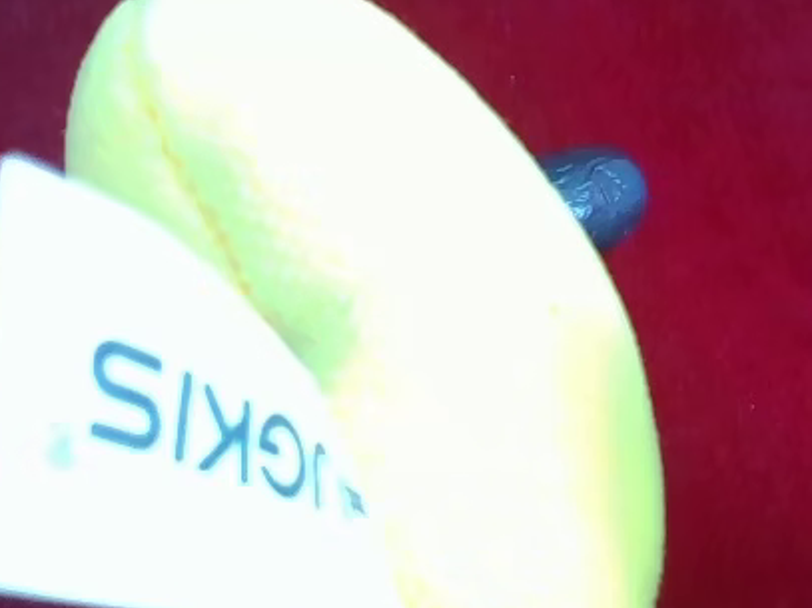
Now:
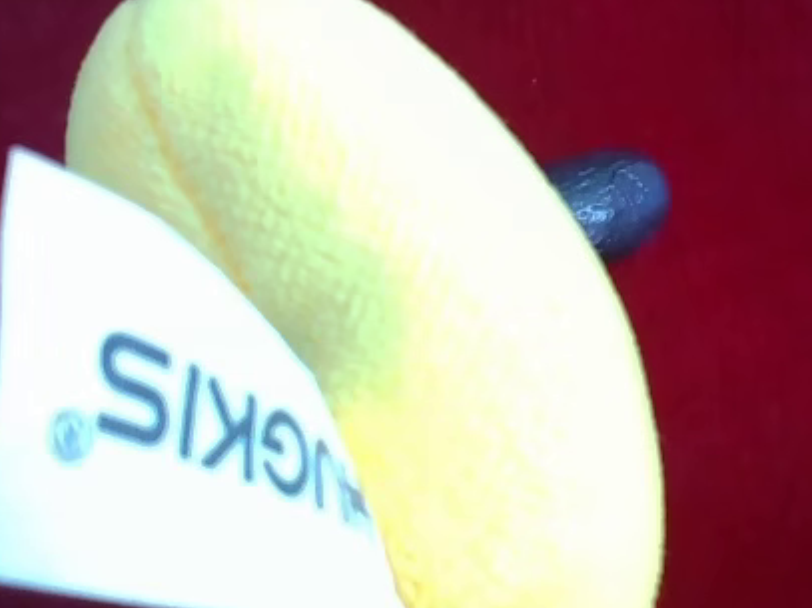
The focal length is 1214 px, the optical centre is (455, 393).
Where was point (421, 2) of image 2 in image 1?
[400, 0]
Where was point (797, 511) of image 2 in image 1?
[775, 506]
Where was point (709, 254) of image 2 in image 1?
[688, 250]
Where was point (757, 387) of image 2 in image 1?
[735, 383]
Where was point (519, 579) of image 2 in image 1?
moved
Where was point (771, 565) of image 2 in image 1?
[749, 560]
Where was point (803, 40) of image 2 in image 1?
[781, 38]
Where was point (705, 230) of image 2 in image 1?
[683, 227]
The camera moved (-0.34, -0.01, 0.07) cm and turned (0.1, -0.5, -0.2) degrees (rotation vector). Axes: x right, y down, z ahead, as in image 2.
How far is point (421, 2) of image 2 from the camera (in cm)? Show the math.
Same point in image 1: (400, 0)
Lens distortion: small
Without the rotation = (400, 0) rotated by (-0.1, 0.5, 0.2) degrees = (412, 2)
Shift in x = 412 − 421 = -9 px, too small to triangulate
Depth ≈ 47.5 cm
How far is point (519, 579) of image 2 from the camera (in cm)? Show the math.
Same point in image 1: it moved, so can't triangulate
Depth ≈ 8.5 cm
